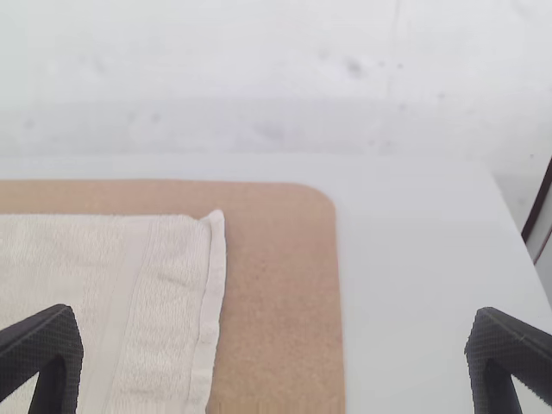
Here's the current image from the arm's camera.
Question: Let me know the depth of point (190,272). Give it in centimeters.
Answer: 35.9

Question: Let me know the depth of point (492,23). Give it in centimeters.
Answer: 62.1

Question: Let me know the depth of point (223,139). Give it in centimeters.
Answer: 80.0

